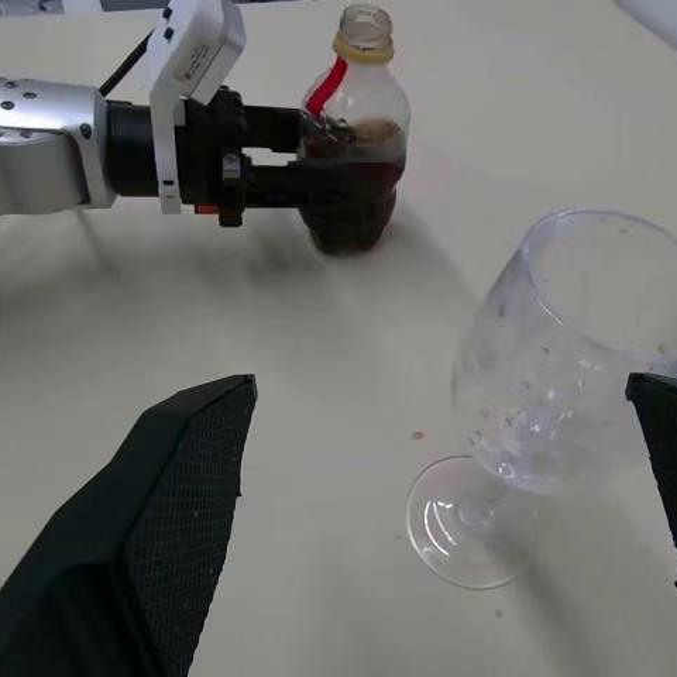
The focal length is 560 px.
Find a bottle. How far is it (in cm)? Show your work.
Position in the image: (354, 106)
Edges: (302, 126), (406, 132)
Apparent size = √((406 − 302)² + (132 − 126)²) = 104 px
True size ≈ 6.1 cm
Distance from the camera = focal length × true size ÷ apparent size = 560 × 6.1 ÷ 104 = 32.8 cm
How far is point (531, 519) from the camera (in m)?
0.285
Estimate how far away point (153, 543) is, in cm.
6.3
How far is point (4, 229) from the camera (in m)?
0.363
